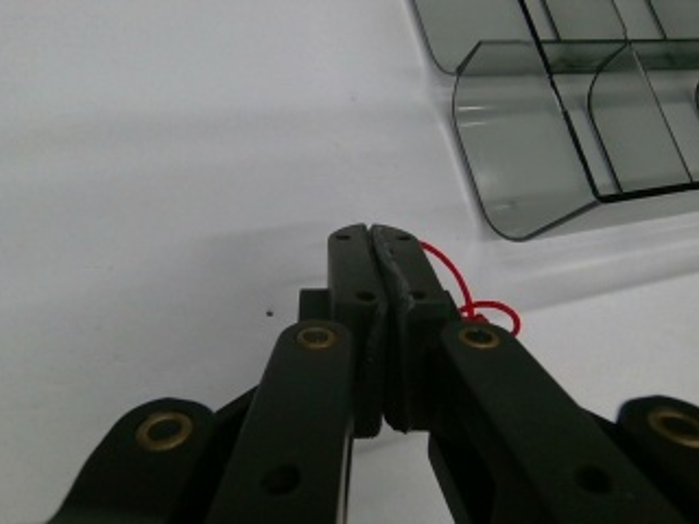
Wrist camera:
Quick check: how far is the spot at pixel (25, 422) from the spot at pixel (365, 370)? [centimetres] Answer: Roughly 8.4 centimetres
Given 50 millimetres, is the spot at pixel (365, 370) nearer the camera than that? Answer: No
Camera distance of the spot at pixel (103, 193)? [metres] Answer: Roughly 0.127 metres
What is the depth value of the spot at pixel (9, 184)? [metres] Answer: Roughly 0.121 metres
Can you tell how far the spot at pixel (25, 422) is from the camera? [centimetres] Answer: Roughly 10.8 centimetres
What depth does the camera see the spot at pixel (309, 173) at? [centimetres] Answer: Roughly 14.6 centimetres
